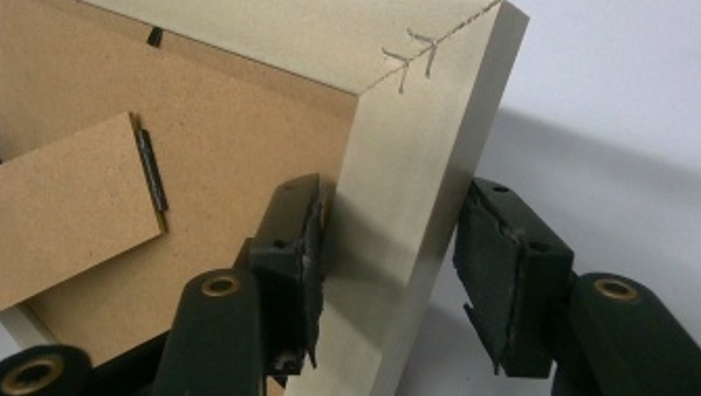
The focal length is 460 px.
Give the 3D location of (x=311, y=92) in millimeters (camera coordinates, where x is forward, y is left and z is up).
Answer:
(110, 9, 26)

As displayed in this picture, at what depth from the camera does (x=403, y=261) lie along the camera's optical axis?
0.09m

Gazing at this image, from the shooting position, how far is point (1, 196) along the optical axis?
180 mm

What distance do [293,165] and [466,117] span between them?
0.05 meters

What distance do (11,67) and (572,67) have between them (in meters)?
0.29

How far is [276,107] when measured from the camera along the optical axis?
0.12m

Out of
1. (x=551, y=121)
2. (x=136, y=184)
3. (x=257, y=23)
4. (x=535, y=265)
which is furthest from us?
(x=551, y=121)

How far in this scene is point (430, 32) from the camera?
83 mm

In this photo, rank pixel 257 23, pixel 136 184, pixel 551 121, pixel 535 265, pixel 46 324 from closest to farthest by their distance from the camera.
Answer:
pixel 535 265 < pixel 257 23 < pixel 136 184 < pixel 551 121 < pixel 46 324

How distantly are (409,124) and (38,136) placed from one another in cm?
22.0

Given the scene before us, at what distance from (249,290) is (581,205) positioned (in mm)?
159

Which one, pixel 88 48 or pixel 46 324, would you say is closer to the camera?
pixel 88 48

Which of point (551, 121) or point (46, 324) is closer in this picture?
point (551, 121)

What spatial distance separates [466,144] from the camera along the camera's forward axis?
0.09 meters

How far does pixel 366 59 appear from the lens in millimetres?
91

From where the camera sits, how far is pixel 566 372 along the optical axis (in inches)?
2.78

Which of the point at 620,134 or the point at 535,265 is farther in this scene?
the point at 620,134

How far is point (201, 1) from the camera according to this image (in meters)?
0.13

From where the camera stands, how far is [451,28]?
81 mm

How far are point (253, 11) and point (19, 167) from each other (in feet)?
0.43

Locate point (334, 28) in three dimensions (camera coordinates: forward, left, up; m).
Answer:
(0.094, 0.003, 0.035)

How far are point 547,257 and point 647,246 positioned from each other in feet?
0.41

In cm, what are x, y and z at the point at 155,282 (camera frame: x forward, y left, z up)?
(18.0, 7.8, -3.4)
